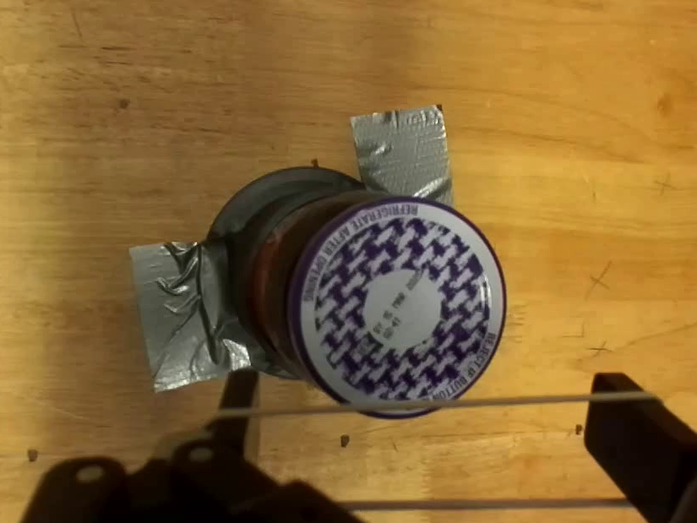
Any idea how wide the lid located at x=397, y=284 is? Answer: 6.4 cm wide.
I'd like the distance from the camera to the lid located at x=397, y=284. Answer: Roughly 17.5 cm.
